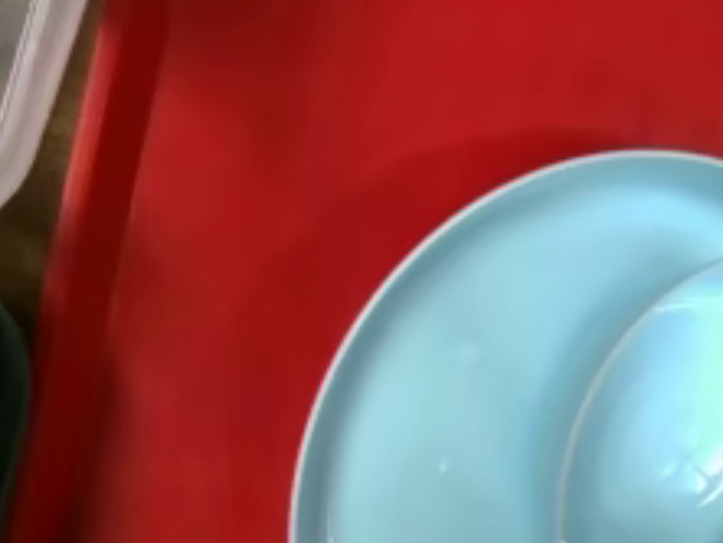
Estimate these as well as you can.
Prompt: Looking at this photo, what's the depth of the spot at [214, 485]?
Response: About 26.0 cm from the camera.

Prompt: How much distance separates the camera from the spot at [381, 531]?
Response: That's 26.9 cm.

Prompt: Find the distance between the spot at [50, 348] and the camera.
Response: Maybe 23.7 cm.

